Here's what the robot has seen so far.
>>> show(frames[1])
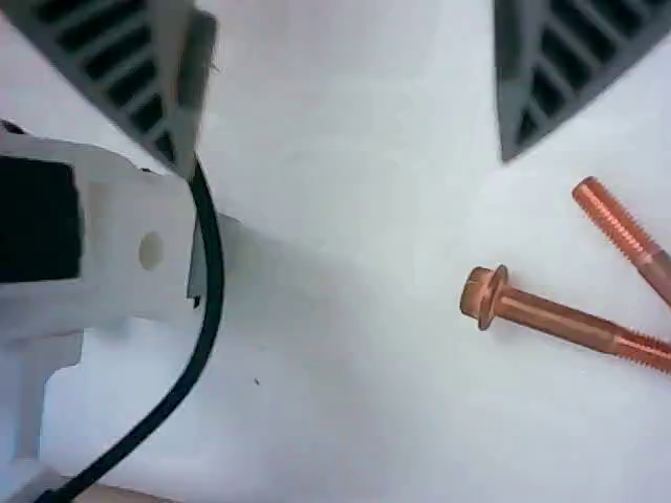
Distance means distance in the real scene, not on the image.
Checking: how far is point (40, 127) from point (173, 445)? ~0.180 m
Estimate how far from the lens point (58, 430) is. About 0.243 m.
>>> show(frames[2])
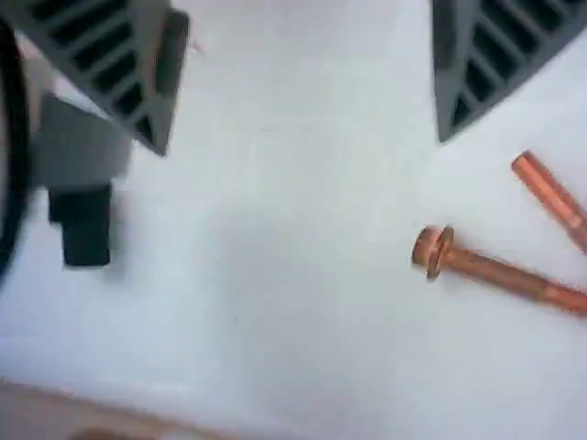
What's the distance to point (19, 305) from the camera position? 0.235 m, roughly.
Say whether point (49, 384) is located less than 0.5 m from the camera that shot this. Yes
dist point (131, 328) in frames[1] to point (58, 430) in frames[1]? Around 0.061 m.
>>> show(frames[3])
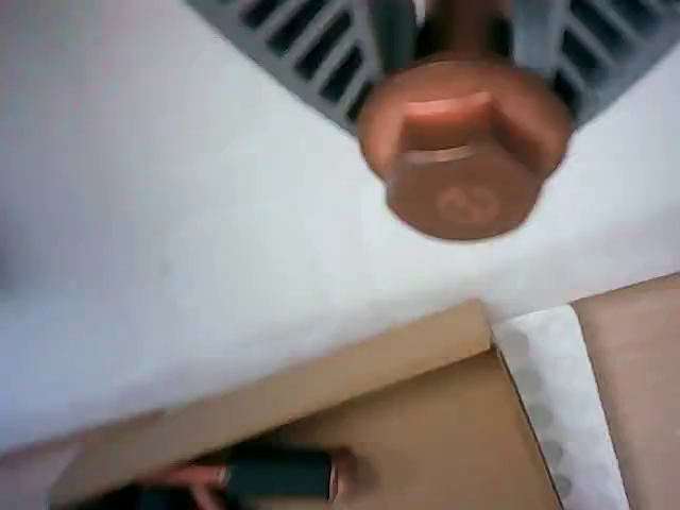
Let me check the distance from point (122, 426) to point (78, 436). The distance is about 0.028 m.
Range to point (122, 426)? Roughly 0.308 m from the viewpoint.
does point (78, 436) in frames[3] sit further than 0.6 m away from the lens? No
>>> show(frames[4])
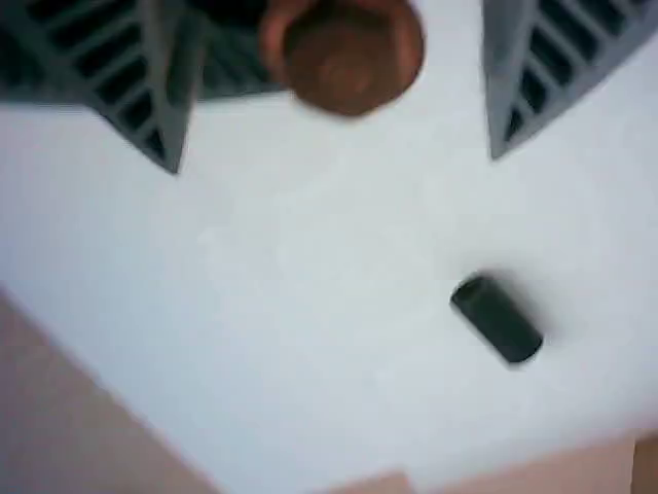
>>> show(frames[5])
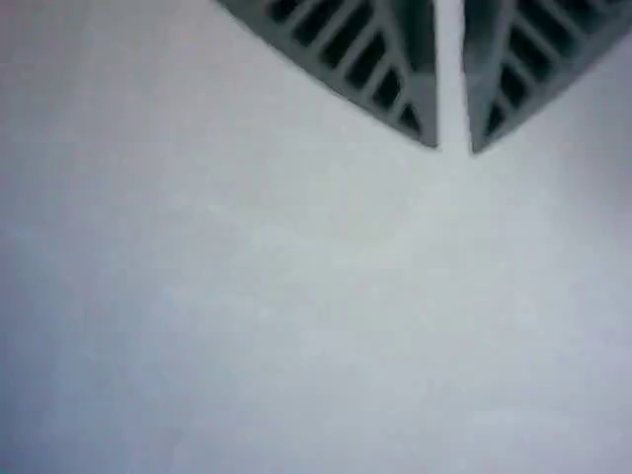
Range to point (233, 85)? Point (233, 85) sits about 0.192 m away.
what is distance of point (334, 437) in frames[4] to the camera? The depth is 0.274 m.
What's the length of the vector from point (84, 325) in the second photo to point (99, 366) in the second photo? Somewhere around 0.025 m.
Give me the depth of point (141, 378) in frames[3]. Depth: 0.312 m.
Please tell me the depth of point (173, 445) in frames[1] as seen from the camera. Depth: 0.247 m.
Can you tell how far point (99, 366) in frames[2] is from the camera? Roughly 0.241 m.
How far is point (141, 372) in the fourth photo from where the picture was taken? Roughly 0.267 m from the viewpoint.
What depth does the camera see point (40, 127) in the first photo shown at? Point (40, 127) in the first photo shown sits about 0.250 m away.
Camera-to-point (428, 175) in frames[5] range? Approximately 0.203 m.
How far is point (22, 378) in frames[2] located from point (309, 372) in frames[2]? Roughly 0.160 m.
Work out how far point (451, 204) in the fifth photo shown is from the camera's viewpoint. It's roughly 0.202 m from the lens.
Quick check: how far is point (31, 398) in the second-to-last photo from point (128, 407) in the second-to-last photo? 0.049 m or so.
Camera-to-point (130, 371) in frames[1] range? It's about 0.250 m away.
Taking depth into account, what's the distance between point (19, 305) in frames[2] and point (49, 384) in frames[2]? About 0.048 m apart.
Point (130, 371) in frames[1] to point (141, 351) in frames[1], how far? It comes to 0.011 m.
